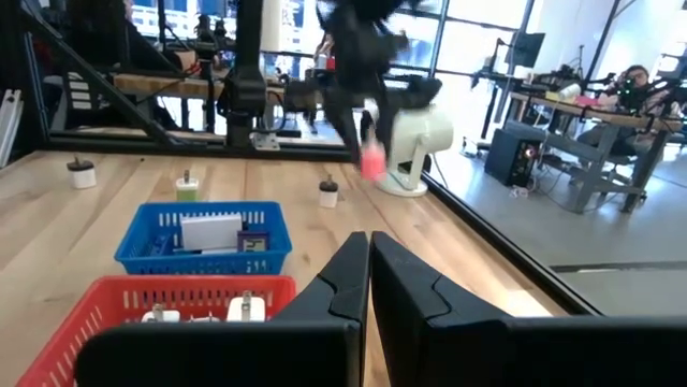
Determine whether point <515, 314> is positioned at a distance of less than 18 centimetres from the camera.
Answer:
no
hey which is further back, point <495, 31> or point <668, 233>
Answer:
point <495, 31>
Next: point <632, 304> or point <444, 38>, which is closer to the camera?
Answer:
point <632, 304>
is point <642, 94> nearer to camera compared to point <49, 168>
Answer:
no
